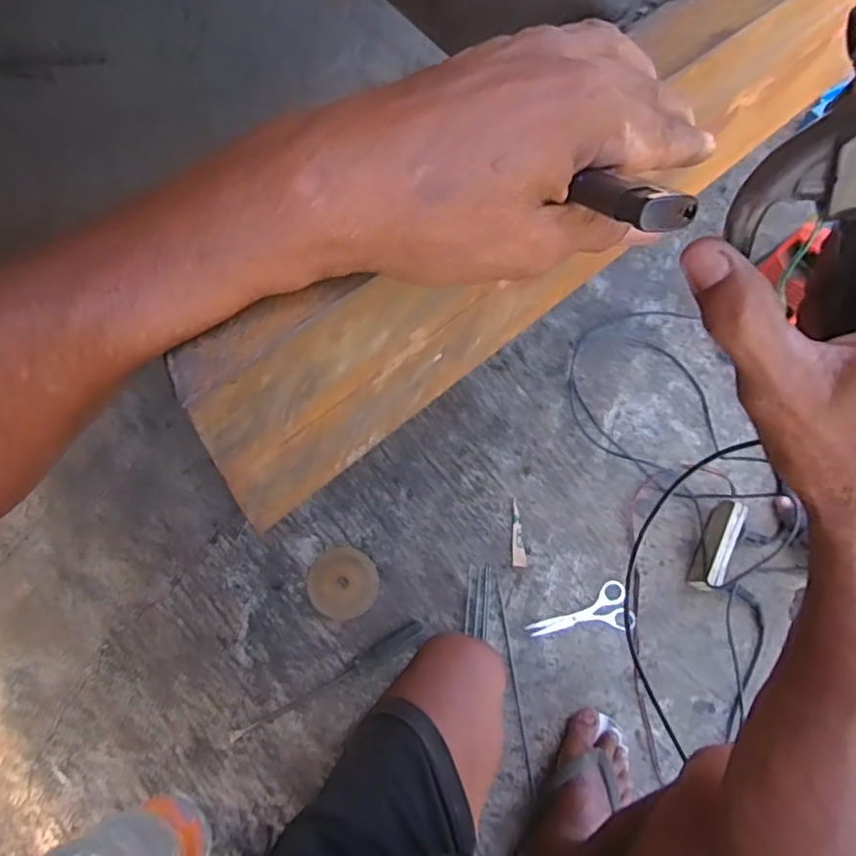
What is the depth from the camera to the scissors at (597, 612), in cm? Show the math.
Edges: (525, 627), (624, 620)
Physical span across the line of sight: about 14.1 cm
Span in pixels = sqrt((624 - 525)^2 + (627 - 620)^2) = 99 px
Focal length: about 610 px
Distance from the camera = focal length * physical span / span in pixels = 610 * 14.1 / 99 = 86.9 cm
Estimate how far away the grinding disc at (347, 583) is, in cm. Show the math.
Edges: (342, 545), (342, 621)
Physical span across the line of sight: about 11.1 cm
Span in pixels = 621 - 545 = 76 px
Distance from the camera = focal length * physical span / span in pixels = 610 * 11.1 / 76 = 89.1 cm
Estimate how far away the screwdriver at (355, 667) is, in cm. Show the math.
Edges: (228, 738), (426, 626)
Physical span across the line of sight: about 30.8 cm
Span in pixels = sqrt((426 - 228)^2 + (738 - 626)^2) = 227 px
Distance from the camera = focal length * physical span / span in pixels = 610 * 30.8 / 227 = 82.8 cm
